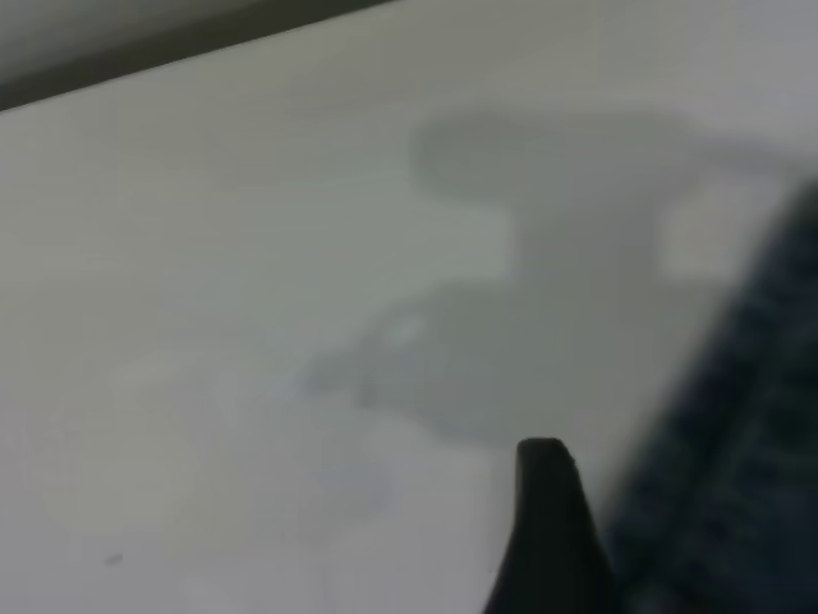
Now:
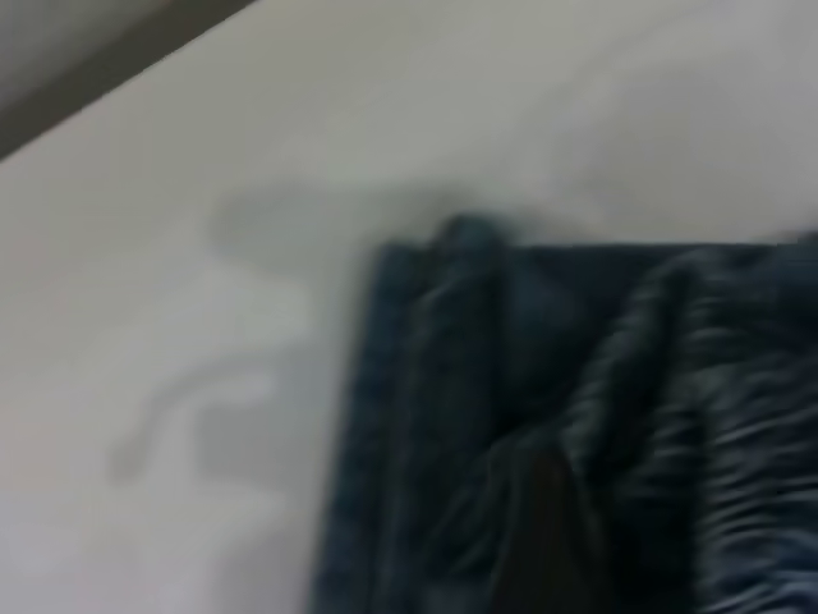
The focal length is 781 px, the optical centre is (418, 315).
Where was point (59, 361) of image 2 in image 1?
[366, 187]
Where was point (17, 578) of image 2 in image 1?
[273, 362]
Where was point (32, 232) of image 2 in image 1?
[380, 62]
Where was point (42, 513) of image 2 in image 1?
[311, 315]
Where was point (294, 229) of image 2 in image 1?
[618, 131]
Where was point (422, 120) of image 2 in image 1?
[788, 59]
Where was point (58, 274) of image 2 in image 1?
[389, 108]
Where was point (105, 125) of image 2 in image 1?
out of view
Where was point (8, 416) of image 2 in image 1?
[309, 221]
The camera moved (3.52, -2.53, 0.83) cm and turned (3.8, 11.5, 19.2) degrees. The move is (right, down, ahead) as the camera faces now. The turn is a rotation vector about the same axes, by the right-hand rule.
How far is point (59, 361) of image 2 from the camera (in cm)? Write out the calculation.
In image 1: (366, 187)
Lens distortion: small
Corrected for the turn = (366, 187) rotated by (-3.8, -11.5, -19.2) degrees = (176, 287)
Disparity in x = 176 − 59 = 117 px
Pixels from centre = 176 − 418 = -242 px
Depth = (focal length × move right − pixels from centre × move ahead) / disparity = (781 × 3.52 − (-242) × 0.83) / 117 = (2749.12 − (-200.86)) / 117 = 2949.98 / 117 = 25.2 cm
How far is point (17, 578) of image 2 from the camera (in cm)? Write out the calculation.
In image 1: (273, 362)
Lens distortion: small
Corrected for the turn = (273, 362) rotated by (-3.8, -11.5, -19.2) degrees = (138, 493)
Disparity in x = 138 − 17 = 121 px
Pixels from centre = 138 − 418 = -280 px
Depth = (focal length × move right − pixels from centre × move ahead) / disparity = (781 × 3.52 − (-280) × 0.83) / 121 = (2749.12 − (-232.4)) / 121 = 2981.52 / 121 = 24.6 cm
